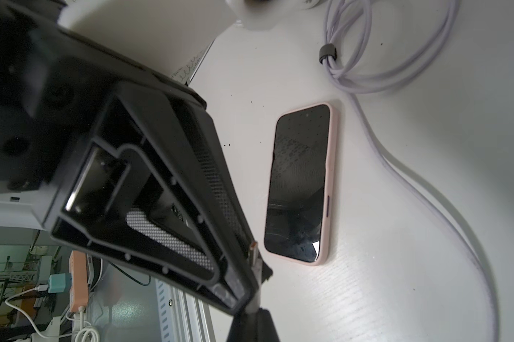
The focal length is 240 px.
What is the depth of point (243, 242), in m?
0.097
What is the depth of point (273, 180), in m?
0.286
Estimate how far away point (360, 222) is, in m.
0.213
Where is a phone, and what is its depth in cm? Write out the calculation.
Position in the image: (300, 197)
Edge pixels: (294, 261), (308, 106)
Size in the image = √((308 − 294)² + (261 − 106)²) = 156 px
Actual size ≈ 15.5 cm
Depth = focal length × actual size ÷ size in the image = 240 × 15.5 ÷ 156 = 23.8 cm
